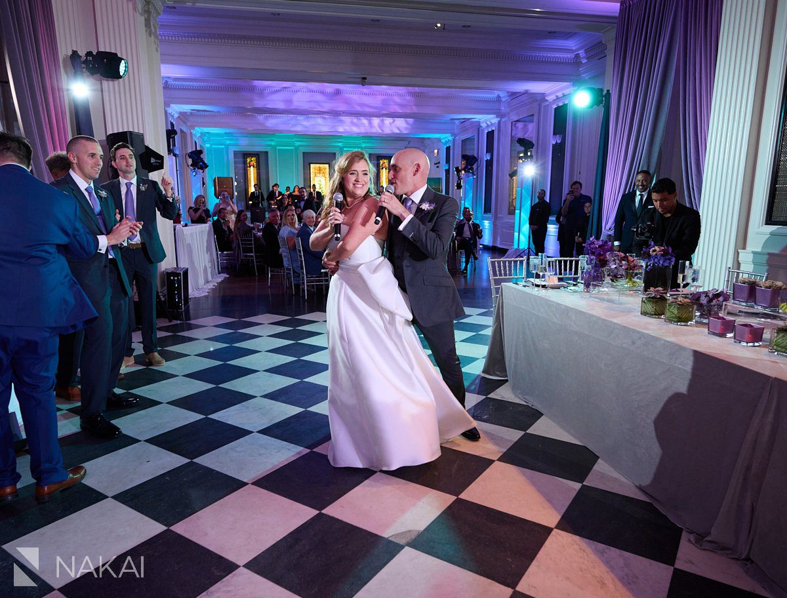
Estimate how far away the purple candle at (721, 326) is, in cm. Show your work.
Edges: (707, 326), (734, 326)
Real size ≈ 12.2 cm
Size in pixels = 734 - 707 = 27 px
Focal length ≈ 510 px
Depth = focal length · real size / size in pixels = 510 · 12.2 / 27 = 230.4 cm
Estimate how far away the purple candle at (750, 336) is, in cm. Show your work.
Edges: (733, 334), (763, 334)
Real size ≈ 12.5 cm
Size in pixels = 763 - 733 = 30 px
Depth = focal length · real size / size in pixels = 510 · 12.5 / 30 = 212.5 cm
